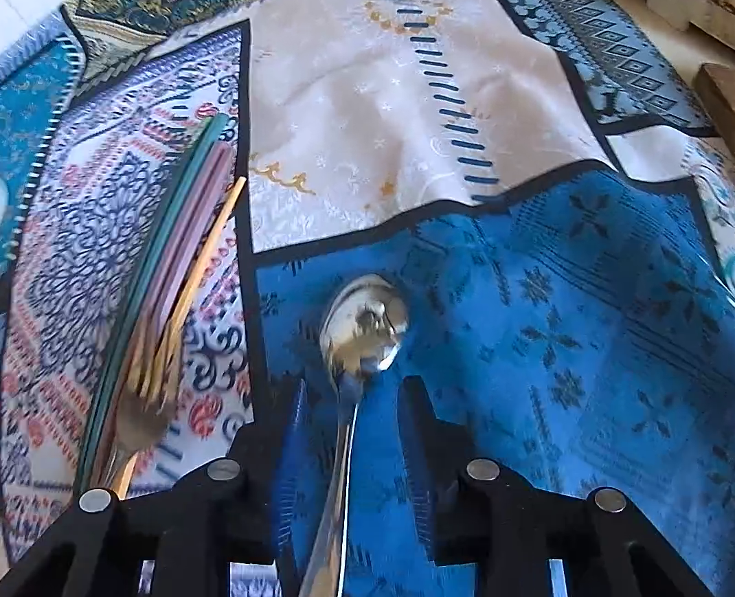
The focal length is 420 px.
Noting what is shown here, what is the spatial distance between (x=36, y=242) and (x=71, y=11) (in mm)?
234

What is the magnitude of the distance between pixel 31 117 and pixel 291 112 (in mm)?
294

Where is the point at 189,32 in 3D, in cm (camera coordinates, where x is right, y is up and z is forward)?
(-13.0, 19.7, 24.8)

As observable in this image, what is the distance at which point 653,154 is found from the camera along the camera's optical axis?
0.498 ft

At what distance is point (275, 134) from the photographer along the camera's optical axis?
0.190 metres

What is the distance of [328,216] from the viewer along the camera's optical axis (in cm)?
16.9

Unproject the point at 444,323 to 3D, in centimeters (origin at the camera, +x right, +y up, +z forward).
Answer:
(2.6, -0.9, 14.3)

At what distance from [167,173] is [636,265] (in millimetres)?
220

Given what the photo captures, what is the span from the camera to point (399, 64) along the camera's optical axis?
0.645 feet

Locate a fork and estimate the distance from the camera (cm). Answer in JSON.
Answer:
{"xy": [139, 416], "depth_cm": 14.7}

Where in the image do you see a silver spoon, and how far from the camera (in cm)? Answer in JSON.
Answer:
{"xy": [352, 382], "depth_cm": 13.8}

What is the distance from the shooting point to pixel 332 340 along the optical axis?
0.468 ft

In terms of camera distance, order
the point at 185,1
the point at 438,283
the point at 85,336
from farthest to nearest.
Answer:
the point at 185,1 > the point at 85,336 > the point at 438,283

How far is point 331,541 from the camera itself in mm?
122

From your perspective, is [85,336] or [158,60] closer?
[85,336]

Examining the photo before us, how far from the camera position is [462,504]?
0.242 feet

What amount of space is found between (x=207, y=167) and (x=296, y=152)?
4.3 centimetres

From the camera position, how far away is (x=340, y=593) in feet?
0.380

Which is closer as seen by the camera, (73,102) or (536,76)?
(536,76)
